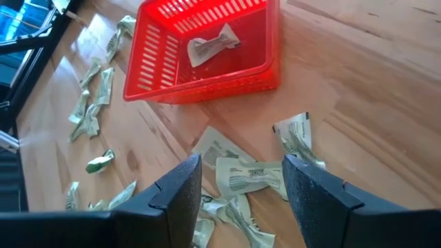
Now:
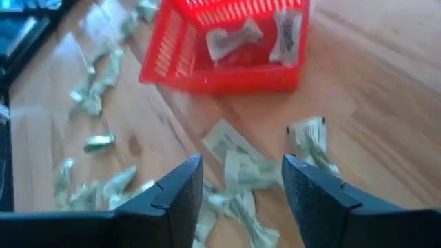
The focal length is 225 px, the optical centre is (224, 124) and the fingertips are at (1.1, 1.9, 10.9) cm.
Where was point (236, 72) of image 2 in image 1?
[216, 77]
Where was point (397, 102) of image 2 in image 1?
[379, 87]
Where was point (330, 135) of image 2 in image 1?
[314, 129]
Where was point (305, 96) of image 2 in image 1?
[287, 92]
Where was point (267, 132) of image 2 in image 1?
[253, 134]
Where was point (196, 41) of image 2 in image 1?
[177, 51]
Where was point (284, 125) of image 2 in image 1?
[269, 125]
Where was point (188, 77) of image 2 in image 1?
[172, 88]
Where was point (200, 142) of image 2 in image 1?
[192, 151]
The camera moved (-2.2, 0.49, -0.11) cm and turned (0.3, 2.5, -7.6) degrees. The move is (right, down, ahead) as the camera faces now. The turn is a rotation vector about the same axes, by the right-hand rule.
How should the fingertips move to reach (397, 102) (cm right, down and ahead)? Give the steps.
In image 1: (379, 87)
Lens distortion: small
With the camera's turn undone = (379, 87) rotated by (-0.3, -2.5, 7.6) degrees = (368, 109)
Parallax in x = 368 - 397 = -29 px
Pixels from centre = 368 - 224 = 144 px
Depth = (focal length * move right - pixels from centre * move ahead) / parallax = (225 * (-2.2) - 144 * (-0.11)) / (-29) = (-495 - (-15.84)) / (-29) = -479.16 / (-29) = 16.5 cm
Right of the camera ~ 12.9 cm
Down from the camera ~ -1.6 cm
From the fingertips = (right, down, depth) - fingertips = (12.9, -1.6, 16.5) - (1.1, 1.9, 10.9) = (11.8, -3.5, 5.6) cm
Between the fingers? no
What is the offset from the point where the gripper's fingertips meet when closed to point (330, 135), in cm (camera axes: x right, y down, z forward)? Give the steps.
In image 1: (314, 129)
Lens distortion: small
With the camera's turn undone = (314, 129) rotated by (-0.3, -2.5, 7.6) degrees = (301, 141)
Parallax in x = 301 - 330 = -29 px
Pixels from centre = 301 - 224 = 77 px
Depth = (focal length * move right - pixels from centre * move ahead) / parallax = (225 * (-2.2) - 77 * (-0.11)) / (-29) = (-495 - (-8.47)) / (-29) = -486.53 / (-29) = 16.8 cm
Right of the camera = (x - centre x) * depth / focal length = (330 - 224) * 16.8 / 225 = 7.9 cm
Down from the camera = (y - centre y) * depth / focal length = (135 - 124) * 16.8 / 225 = 0.8 cm
From the fingertips = (right, down, depth) - fingertips = (7.9, 0.8, 16.8) - (1.1, 1.9, 10.9) = (6.8, -1.1, 5.9) cm
Between the fingers? no
